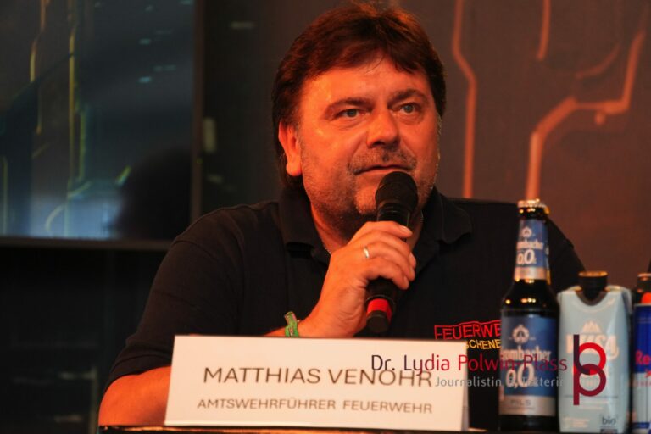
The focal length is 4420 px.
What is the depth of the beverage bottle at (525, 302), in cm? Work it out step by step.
Opposite edges: (532, 200), (528, 430)
True size ≈ 23.6 cm
Size in the image = √((532 − 528)² + (430 − 200)²) = 230 px
Depth = focal length × true size / size in the image = 4420 × 23.6 / 230 = 453.5 cm
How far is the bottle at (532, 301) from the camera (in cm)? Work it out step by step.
Opposite edges: (530, 200), (527, 431)
True size ≈ 23.7 cm
Size in the image = √((530 − 527)² + (431 − 200)²) = 231 px
Depth = focal length × true size / size in the image = 4420 × 23.7 / 231 = 453.5 cm
